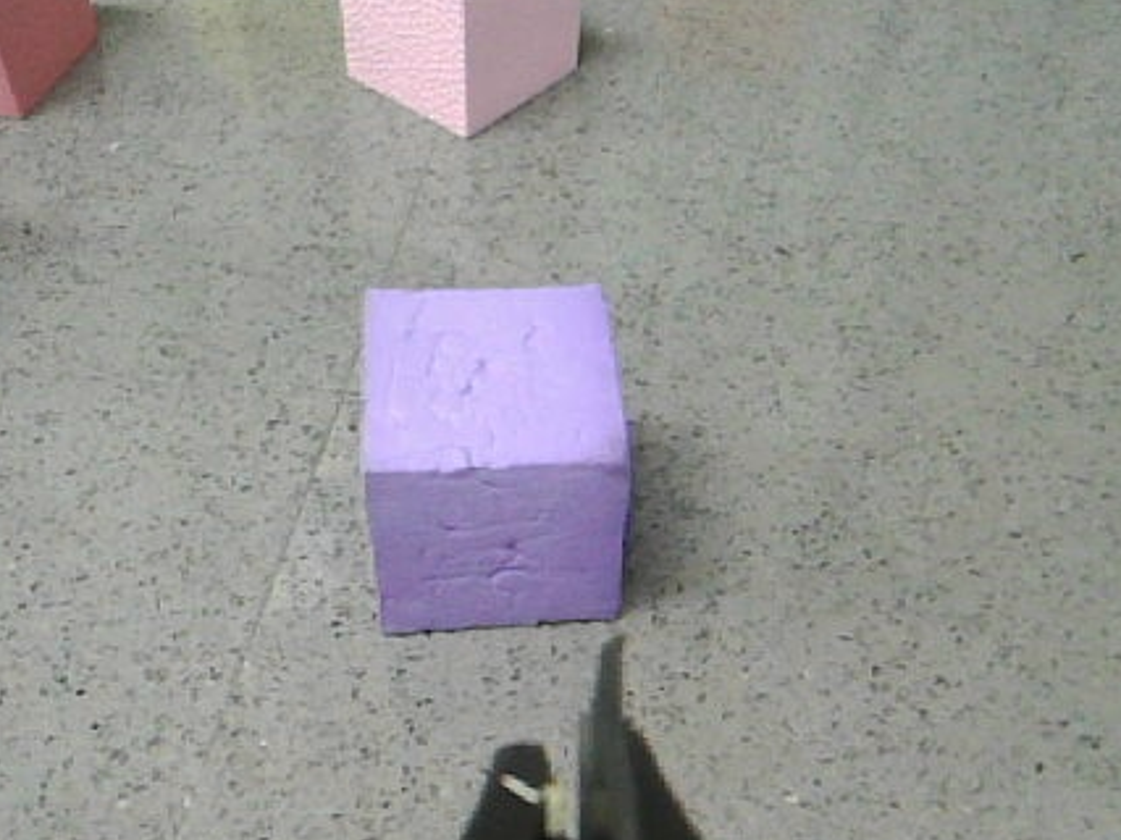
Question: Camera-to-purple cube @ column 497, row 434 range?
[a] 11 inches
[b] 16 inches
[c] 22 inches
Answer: a

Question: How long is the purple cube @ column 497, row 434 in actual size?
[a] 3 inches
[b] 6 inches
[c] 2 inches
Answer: a

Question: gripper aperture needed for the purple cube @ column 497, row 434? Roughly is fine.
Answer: 2 inches.

